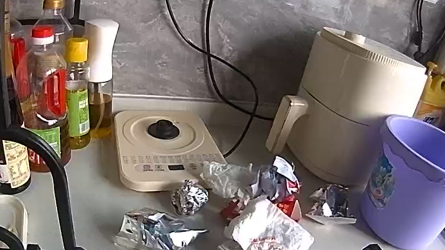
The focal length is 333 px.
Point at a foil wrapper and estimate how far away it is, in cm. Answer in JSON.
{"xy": [155, 230], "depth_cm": 36.9}
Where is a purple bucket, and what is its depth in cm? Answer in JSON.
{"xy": [419, 184], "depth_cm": 39.9}
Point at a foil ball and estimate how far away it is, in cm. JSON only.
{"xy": [190, 197], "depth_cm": 44.0}
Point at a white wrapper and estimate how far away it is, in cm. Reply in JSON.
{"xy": [270, 238], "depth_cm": 39.6}
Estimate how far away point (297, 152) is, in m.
0.627
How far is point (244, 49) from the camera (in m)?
0.644
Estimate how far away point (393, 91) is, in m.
0.492
